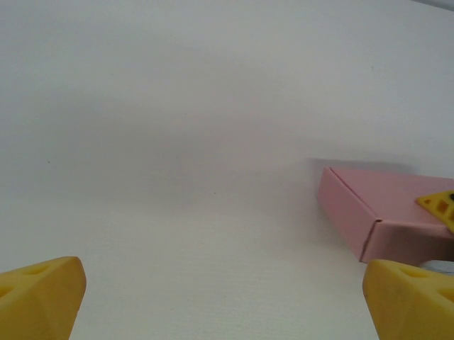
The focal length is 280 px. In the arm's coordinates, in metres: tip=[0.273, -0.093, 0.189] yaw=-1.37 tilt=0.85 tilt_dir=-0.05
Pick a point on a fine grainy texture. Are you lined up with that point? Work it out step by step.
Fine grainy texture: pixel (177, 248)
Going straight down, the gripper lands at: (177, 272)
Offset right in the picture ≈ -0.001 m
Offset up in the picture ≈ 0.022 m
Picture right, in the arm's axes = (cos(yaw), sin(yaw)) = (cos(-1.37), sin(-1.37)) = (0.199, -0.980)
Picture up, in the arm's axes = (-sin(yaw), cos(yaw)) = (0.980, 0.199)
Move = offset right · picture right + offset up · picture up = -0.001 · (0.199, -0.980) + 0.022 · (0.980, 0.199) = (0.021, 0.005) m
Target = tip + move = (0.273, -0.093) + (0.021, 0.005) = (0.294, -0.088) m
Distance to move = √(0.021² + 0.005²) = 0.022 m
Lined up (within 0.02 m)? 0.022 ≥ 0.02, so no
